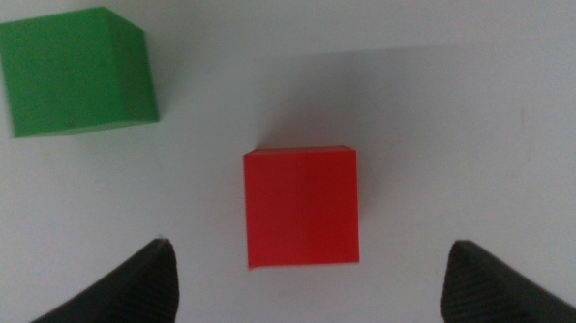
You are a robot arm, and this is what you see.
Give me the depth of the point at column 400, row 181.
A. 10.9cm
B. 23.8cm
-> B.
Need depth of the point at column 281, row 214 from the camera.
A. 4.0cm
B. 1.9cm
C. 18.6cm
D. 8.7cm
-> C.
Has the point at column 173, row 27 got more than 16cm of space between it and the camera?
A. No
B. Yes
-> B.
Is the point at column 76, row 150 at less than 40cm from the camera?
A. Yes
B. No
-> A.
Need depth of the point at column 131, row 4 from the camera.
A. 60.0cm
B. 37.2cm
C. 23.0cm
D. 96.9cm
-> C.
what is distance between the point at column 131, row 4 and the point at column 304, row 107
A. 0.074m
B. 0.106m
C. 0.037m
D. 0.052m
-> B.
